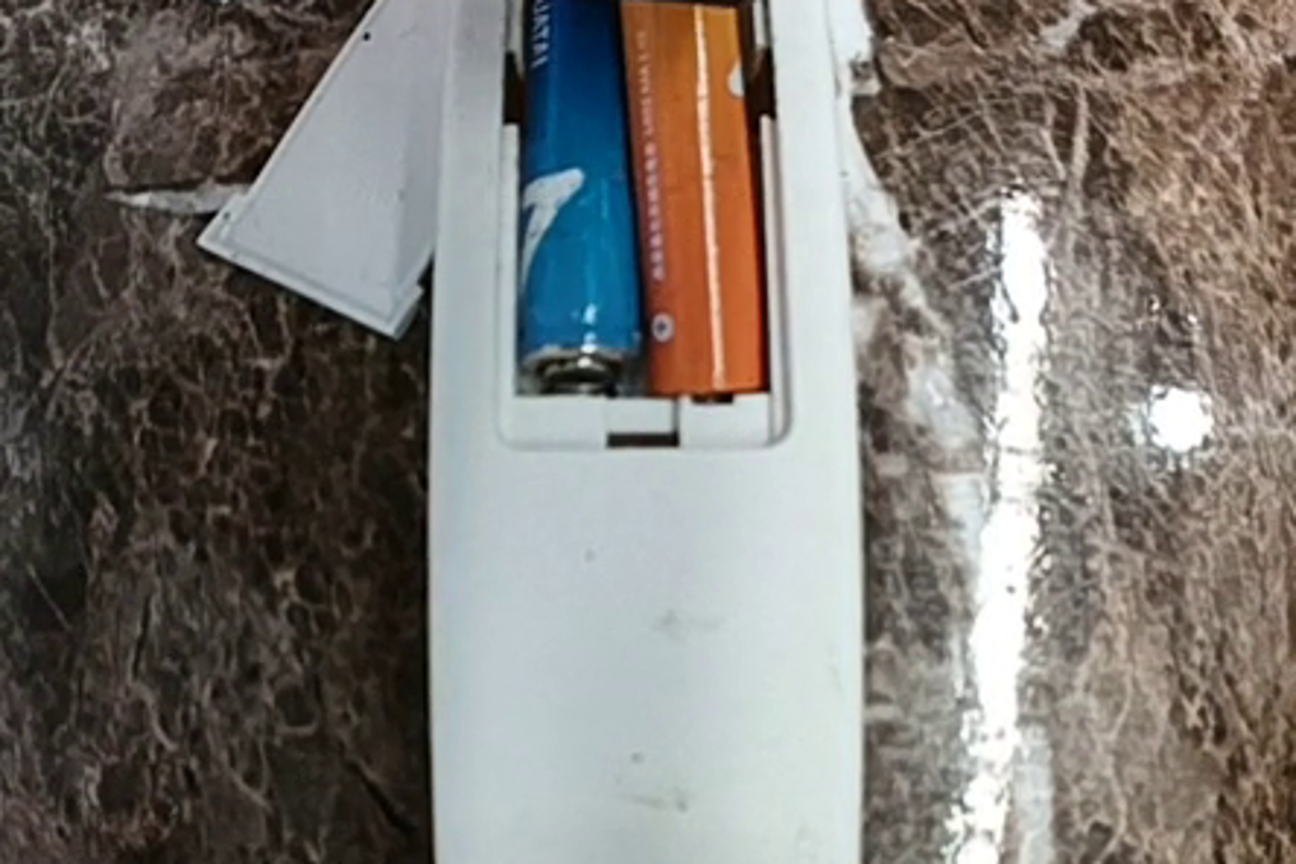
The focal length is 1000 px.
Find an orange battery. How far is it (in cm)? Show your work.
Pixel: (693, 156)
Opposite edges: (637, 200), (754, 193)
Size in pixels = √((754 - 637)² + (200 - 193)²) = 117 px
True size ≈ 1.0 cm
Distance = focal length × true size / size in pixels = 1000 × 1.0 / 117 = 8.5 cm
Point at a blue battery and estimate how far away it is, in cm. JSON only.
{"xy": [582, 337], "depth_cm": 8.1}
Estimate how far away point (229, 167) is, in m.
0.104
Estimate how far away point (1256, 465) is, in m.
0.099
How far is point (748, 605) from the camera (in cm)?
7.9
